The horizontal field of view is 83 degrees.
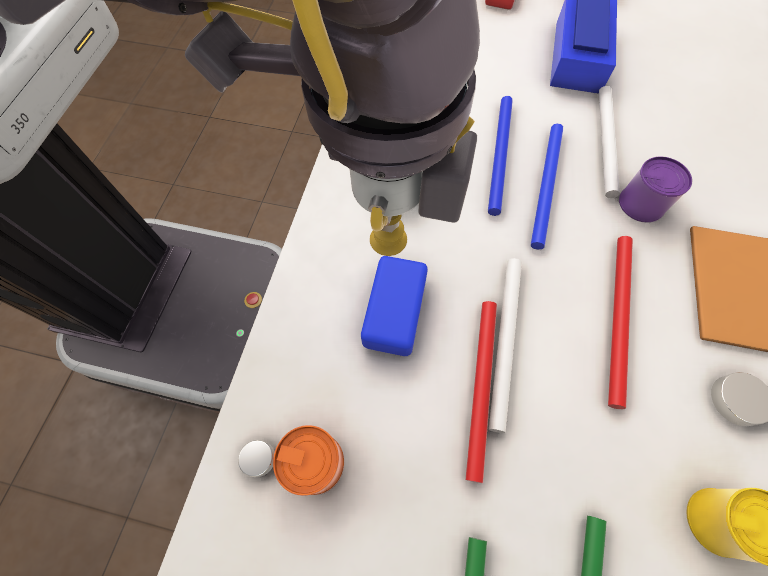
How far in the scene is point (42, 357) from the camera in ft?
4.570

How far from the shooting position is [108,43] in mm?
627

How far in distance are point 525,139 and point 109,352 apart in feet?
3.663

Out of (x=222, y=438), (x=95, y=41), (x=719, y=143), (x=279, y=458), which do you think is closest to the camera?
(x=279, y=458)

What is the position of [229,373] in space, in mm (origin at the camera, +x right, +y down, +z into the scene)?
(-394, 218, 1113)

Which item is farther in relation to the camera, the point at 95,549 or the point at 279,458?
the point at 95,549

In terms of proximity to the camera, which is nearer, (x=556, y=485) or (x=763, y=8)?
(x=556, y=485)

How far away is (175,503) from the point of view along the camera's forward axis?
3.983ft

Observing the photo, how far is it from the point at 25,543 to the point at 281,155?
1448 mm

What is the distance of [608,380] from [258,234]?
132.8cm

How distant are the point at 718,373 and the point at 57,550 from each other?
1.546m

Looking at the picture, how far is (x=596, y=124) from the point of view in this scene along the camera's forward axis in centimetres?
66.2

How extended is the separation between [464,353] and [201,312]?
892mm

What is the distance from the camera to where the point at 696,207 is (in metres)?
0.597

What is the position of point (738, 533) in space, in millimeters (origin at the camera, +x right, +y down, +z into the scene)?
(312, 216, 385)

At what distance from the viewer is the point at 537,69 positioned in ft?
2.340

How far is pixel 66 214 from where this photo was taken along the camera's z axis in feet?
2.933

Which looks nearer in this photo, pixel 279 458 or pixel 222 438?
pixel 279 458

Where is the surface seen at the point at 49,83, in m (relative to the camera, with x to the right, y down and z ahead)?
(-0.421, -0.258, 0.550)

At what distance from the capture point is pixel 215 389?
109.6 centimetres

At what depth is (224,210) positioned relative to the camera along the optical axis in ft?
5.333

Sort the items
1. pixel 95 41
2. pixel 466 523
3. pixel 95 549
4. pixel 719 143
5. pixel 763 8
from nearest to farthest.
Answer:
pixel 466 523 < pixel 95 41 < pixel 719 143 < pixel 763 8 < pixel 95 549

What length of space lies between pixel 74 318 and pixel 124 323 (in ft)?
0.510
